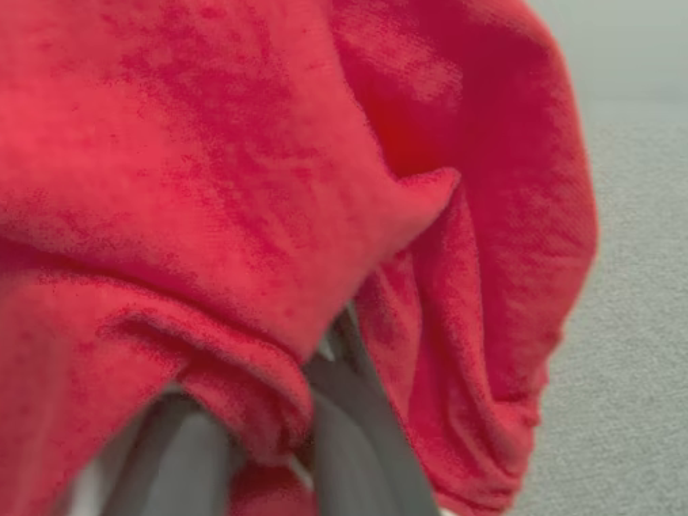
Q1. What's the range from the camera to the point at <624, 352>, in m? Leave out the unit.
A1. 0.33

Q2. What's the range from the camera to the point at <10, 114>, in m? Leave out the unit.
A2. 0.07

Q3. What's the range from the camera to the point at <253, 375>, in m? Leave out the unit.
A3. 0.08

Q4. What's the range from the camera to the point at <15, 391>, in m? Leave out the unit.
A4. 0.07

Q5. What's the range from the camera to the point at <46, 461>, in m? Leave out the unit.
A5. 0.07

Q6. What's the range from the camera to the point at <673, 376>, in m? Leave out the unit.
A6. 0.32

